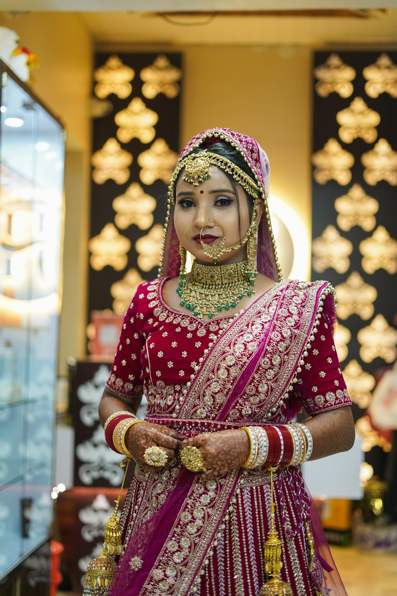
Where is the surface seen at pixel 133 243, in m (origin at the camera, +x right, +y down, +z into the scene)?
(-0.48, -0.40, 4.83)

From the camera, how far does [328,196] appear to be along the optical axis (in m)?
4.77

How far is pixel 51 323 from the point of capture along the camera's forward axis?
282 centimetres

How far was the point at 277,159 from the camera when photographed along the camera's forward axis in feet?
15.9

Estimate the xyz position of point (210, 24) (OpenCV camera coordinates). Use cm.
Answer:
(8, -195, 462)

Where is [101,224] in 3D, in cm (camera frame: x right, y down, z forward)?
(-73, -55, 485)

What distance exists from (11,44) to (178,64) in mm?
2552

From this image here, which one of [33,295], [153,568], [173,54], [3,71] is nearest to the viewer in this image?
[153,568]

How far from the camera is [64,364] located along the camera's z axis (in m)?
4.61

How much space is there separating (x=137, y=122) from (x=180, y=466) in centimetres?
399

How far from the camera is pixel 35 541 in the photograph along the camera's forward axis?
101 inches

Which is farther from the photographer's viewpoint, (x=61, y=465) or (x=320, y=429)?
(x=61, y=465)

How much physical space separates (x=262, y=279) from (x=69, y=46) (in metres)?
3.50

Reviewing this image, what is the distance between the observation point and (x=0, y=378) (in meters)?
2.33

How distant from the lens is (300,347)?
4.03ft

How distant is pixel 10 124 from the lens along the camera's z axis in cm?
223

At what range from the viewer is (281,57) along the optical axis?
487 centimetres

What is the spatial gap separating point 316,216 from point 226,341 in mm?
3681

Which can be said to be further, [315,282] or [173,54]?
[173,54]

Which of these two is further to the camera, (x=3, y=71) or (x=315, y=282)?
(x=3, y=71)

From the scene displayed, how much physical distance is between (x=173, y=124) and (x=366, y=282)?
184 centimetres

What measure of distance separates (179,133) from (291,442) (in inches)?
159

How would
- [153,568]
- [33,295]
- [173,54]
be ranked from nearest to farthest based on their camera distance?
1. [153,568]
2. [33,295]
3. [173,54]
